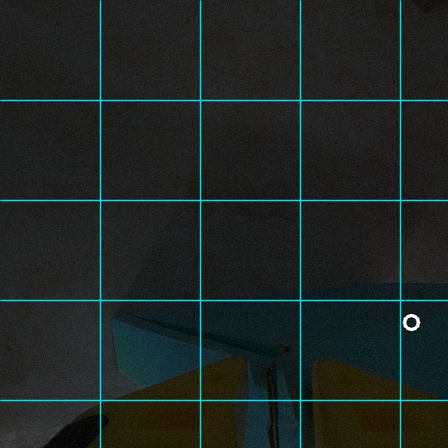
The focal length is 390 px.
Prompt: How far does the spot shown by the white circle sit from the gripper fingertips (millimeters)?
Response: 62

